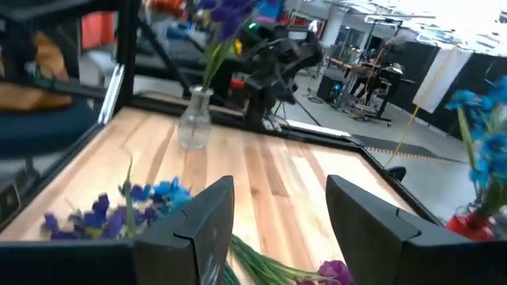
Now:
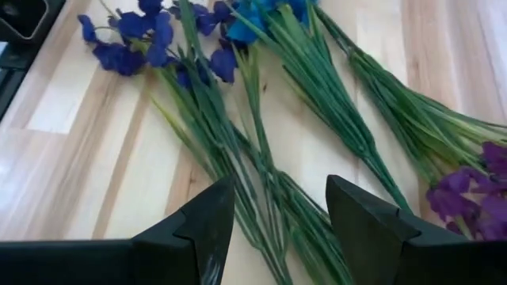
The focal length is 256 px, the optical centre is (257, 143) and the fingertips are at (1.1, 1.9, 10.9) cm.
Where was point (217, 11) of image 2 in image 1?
[146, 212]
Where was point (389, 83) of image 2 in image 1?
[247, 250]
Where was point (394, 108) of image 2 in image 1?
[251, 264]
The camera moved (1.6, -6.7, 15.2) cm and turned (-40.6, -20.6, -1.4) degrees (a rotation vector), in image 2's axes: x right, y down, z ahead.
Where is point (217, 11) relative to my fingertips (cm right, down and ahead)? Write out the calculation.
In image 1: (146, 212)
Lens distortion: small
With the camera's turn undone = (146, 212) rotated by (40.6, 20.6, 1.4) degrees = (245, 19)
Disparity in x = 245 - 217 = 28 px
Pixels from centre = 245 - 257 = -12 px
Depth = (focal length * move right - pixels from centre * move ahead) / disparity = (256 * 1.6 - (-12) * 15.2) / 28 = (409.6 - (-182.4)) / 28 = 592 / 28 = 21.1 cm
Right of the camera: about -3.4 cm
Down from the camera: about -11.0 cm
Offset = (right, down, depth) - fingertips = (-3.4, -11.0, 21.1) - (1.1, 1.9, 10.9) = (-4.5, -12.9, 10.2) cm
Between the fingers? no
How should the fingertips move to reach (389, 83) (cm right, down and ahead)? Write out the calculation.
In image 1: (247, 250)
Lens distortion: small
With the camera's turn undone = (247, 250) rotated by (40.6, 20.6, 1.4) degrees = (345, 60)
Disparity in x = 345 - 389 = -44 px
Pixels from centre = 345 - 257 = 88 px
Depth = (focal length * move right - pixels from centre * move ahead) / disparity = (256 * 1.6 - 88 * 15.2) / (-44) = (409.6 - 1337.6) / (-44) = -928 / (-44) = 21.1 cm
Right of the camera = (x - centre x) * depth / focal length = (389 - 257) * 21.1 / 256 = 10.9 cm
Down from the camera = (y - centre y) * depth / focal length = (83 - 143) * 21.1 / 256 = -4.9 cm
Offset = (right, down, depth) - fingertips = (10.9, -4.9, 21.1) - (1.1, 1.9, 10.9) = (9.8, -6.8, 10.2) cm
Between the fingers? no
